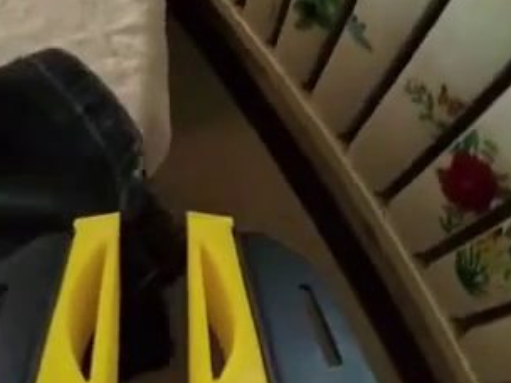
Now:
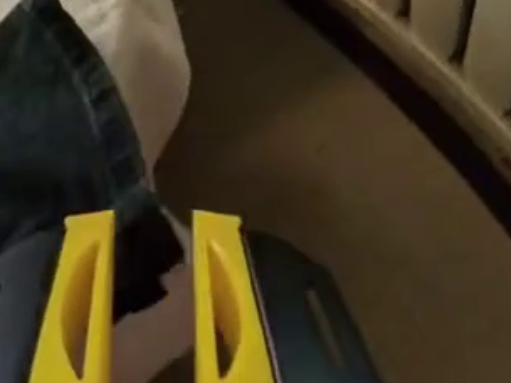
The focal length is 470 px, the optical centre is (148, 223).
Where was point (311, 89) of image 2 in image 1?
[195, 123]
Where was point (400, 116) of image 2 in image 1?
[271, 167]
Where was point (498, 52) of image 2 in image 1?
[386, 146]
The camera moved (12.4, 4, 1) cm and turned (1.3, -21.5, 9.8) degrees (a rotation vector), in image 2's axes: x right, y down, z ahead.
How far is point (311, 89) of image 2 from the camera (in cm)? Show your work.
Same point in image 1: (195, 123)
Lens distortion: too large to triangulate
Depth by eye ≈ 116.5 cm
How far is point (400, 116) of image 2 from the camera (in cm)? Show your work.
Same point in image 1: (271, 167)
Lens distortion: too large to triangulate
Depth by eye ≈ 104.2 cm
